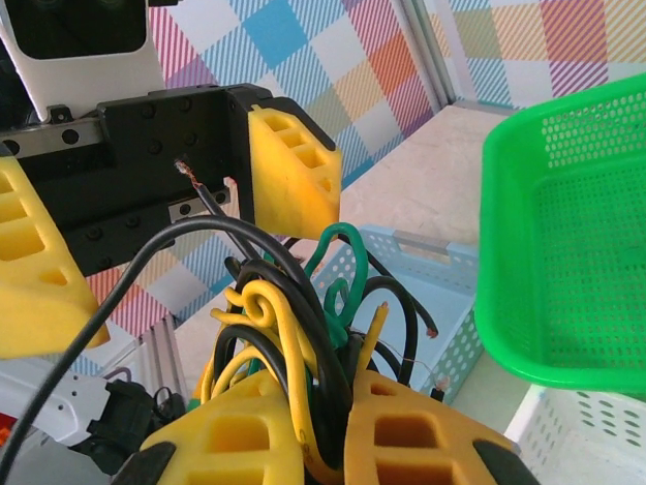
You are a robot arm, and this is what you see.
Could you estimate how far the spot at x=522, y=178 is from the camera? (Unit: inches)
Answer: 21.2
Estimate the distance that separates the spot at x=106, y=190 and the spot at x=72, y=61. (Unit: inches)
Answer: 1.9
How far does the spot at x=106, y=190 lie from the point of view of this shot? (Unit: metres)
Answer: 0.162
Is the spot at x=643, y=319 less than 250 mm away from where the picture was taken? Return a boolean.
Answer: false
